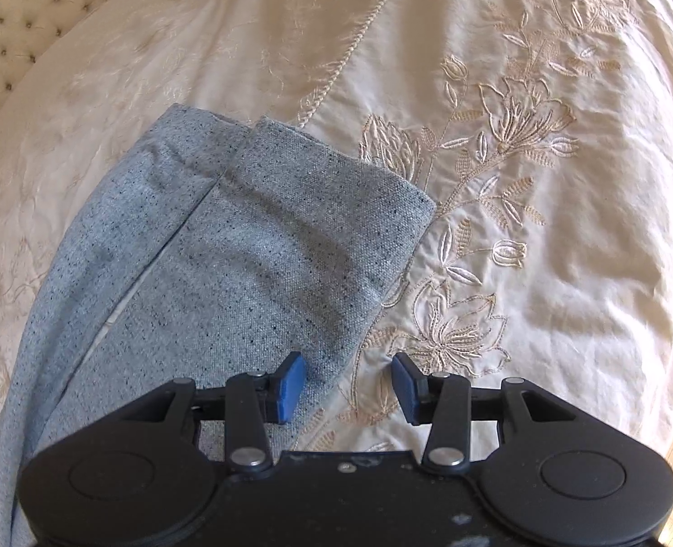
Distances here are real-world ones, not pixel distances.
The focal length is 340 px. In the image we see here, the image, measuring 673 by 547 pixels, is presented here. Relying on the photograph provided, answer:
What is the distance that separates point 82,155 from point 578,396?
0.586 m

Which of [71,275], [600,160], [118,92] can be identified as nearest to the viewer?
[600,160]

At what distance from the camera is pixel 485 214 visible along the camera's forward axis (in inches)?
6.94

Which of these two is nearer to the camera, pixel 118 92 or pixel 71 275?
pixel 71 275

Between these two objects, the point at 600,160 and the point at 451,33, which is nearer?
the point at 600,160

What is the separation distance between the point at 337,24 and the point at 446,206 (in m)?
0.193

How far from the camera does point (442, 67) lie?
191mm

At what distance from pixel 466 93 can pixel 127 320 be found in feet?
0.944

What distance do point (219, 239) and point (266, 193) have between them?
4.4 centimetres

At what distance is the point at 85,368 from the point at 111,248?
0.351 ft

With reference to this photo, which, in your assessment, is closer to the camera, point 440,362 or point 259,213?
point 440,362

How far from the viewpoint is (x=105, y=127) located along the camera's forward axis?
366mm

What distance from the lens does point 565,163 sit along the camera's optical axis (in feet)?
0.520

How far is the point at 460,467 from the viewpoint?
0.170 feet

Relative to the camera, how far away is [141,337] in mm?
213

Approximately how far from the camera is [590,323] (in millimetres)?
148

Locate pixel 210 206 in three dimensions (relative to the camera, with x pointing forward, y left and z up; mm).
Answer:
(229, 90, 48)

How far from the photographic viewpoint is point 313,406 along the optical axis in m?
0.172

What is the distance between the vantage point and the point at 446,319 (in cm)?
17.5

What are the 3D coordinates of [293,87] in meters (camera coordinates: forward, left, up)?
(0.262, 0.039, 0.161)

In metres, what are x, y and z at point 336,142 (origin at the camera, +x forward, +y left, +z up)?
(0.217, 0.000, 0.088)

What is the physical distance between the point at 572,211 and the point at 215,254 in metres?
0.223

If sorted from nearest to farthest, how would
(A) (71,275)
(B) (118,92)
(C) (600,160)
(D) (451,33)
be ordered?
1. (C) (600,160)
2. (D) (451,33)
3. (A) (71,275)
4. (B) (118,92)
